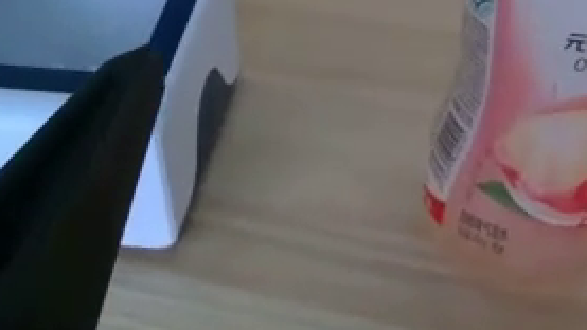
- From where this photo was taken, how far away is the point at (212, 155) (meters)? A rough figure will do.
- approximately 0.29 m
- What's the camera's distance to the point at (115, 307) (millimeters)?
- approximately 245 mm
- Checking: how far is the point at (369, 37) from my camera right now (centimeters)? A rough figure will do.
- approximately 36 cm
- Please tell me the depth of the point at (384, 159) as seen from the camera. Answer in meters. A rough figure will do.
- approximately 0.29 m
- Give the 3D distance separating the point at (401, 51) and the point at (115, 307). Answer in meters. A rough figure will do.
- approximately 0.18 m
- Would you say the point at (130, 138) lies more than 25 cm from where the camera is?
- no
